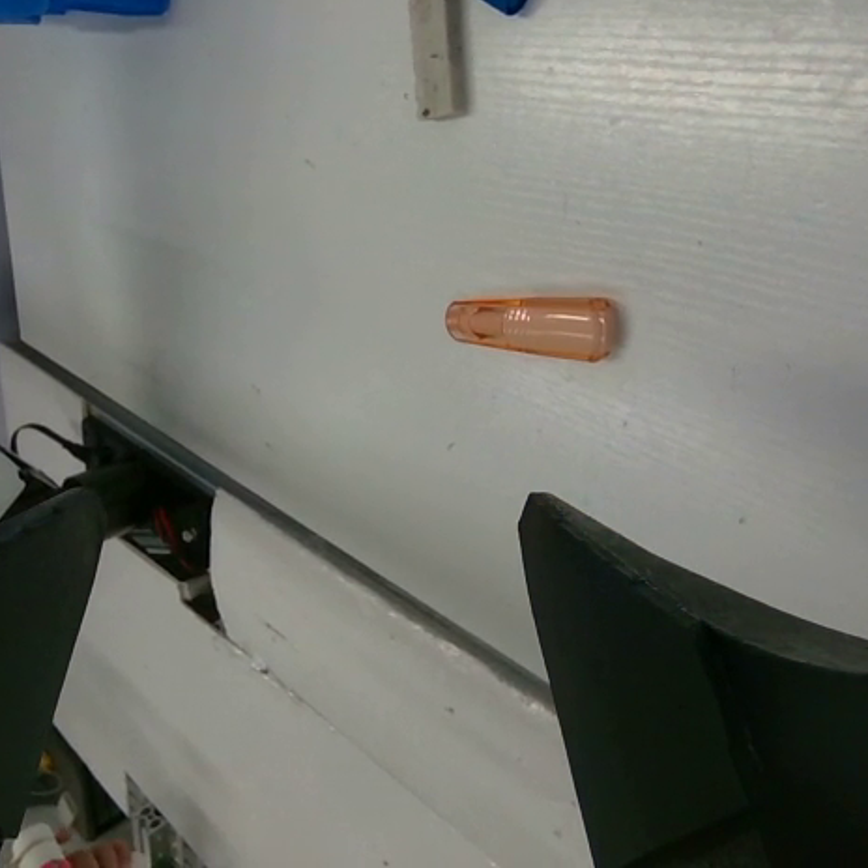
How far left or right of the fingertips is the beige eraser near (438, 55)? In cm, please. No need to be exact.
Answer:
Something like 5 centimeters to the right.
